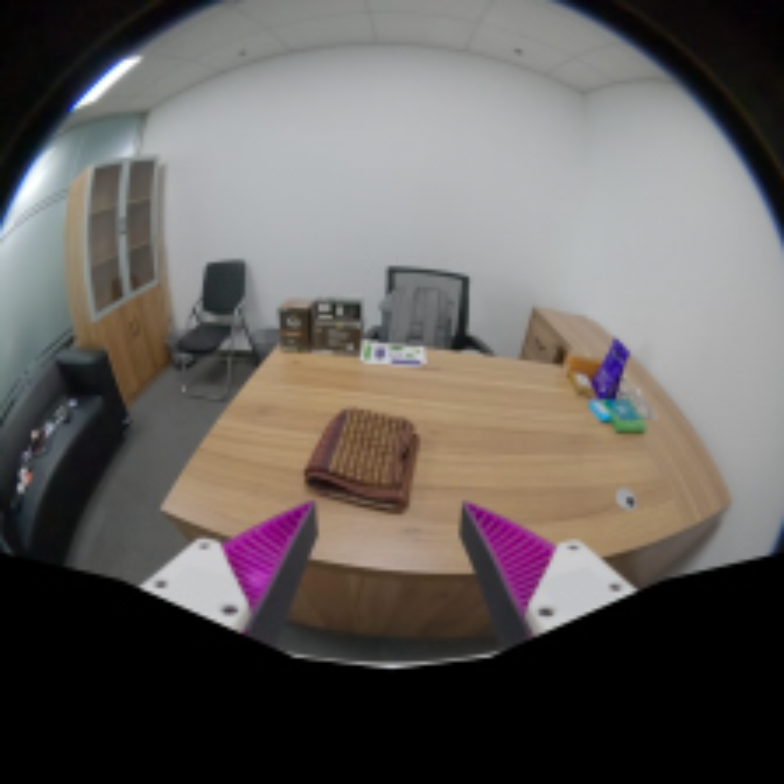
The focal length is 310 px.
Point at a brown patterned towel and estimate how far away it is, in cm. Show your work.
Position in the image: (365, 460)
Endpoints: (317, 449), (410, 467)
Apparent span = sqrt((410 - 317)**2 + (467 - 449)**2) = 95 px
Physical span ~ 16.7 cm
Depth = focal length * physical span / apparent span = 310 * 16.7 / 95 = 54.5 cm
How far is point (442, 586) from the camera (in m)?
0.437
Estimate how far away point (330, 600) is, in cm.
53.3
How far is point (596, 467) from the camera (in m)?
0.578
